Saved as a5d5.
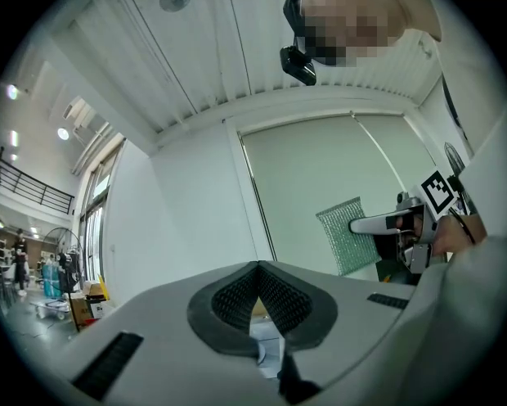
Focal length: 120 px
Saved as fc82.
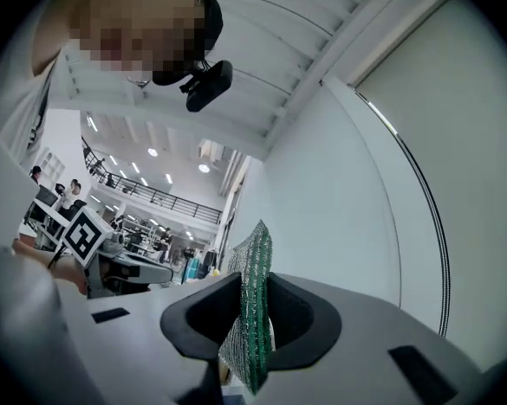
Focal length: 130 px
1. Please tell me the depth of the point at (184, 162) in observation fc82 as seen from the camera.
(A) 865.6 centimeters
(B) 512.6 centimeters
B
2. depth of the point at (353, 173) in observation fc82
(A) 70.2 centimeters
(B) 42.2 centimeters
B
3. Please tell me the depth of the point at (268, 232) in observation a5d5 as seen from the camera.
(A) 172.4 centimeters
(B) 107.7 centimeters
B
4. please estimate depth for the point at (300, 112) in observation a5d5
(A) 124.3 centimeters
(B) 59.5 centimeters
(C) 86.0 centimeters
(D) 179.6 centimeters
A
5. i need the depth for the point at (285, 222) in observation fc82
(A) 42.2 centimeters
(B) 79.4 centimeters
B
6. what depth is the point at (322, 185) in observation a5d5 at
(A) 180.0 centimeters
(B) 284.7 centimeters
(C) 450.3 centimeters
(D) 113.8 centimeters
D
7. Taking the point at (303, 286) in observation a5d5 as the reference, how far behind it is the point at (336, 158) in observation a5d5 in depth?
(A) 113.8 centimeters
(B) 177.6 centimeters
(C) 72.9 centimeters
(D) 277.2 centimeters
A
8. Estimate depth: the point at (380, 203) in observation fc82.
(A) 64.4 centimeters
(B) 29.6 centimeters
B
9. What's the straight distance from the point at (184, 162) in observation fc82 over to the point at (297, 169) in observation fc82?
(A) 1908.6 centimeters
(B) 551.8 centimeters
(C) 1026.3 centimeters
B
